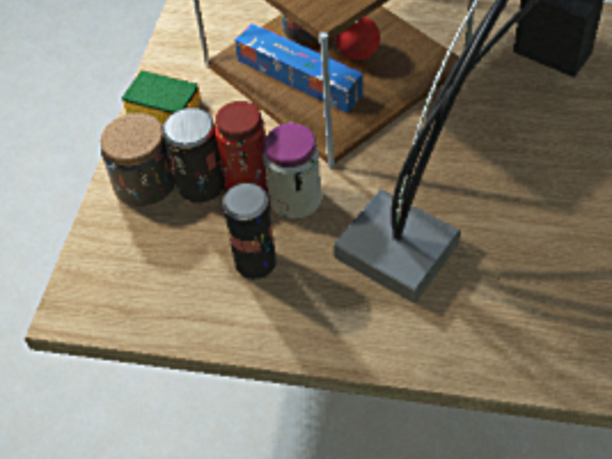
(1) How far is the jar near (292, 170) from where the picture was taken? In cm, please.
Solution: 116.0 centimeters
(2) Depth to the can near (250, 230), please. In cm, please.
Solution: 110.3 centimeters
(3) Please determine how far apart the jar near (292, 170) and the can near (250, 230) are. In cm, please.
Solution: 10.4 centimeters
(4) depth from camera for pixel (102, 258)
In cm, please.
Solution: 122.4 centimeters
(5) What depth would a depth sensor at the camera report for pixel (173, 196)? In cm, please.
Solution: 127.7 centimeters
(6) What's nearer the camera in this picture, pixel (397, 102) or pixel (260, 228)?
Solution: Pixel (260, 228)
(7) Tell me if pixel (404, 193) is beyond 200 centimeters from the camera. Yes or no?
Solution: No
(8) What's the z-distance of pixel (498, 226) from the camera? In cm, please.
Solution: 121.7 centimeters
